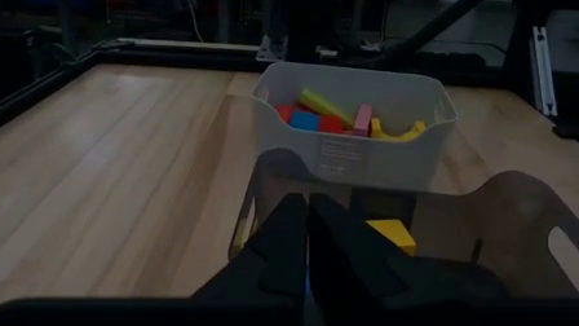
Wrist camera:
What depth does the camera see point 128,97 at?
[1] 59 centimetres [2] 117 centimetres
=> 1
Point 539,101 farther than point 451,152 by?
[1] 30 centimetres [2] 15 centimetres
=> 2
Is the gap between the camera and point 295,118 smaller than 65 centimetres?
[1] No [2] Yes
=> 2
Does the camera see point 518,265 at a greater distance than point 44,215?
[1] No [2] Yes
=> 1
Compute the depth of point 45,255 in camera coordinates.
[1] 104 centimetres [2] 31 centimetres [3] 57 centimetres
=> 2
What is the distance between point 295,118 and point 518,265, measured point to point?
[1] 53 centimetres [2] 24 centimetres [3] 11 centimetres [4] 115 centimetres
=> 2
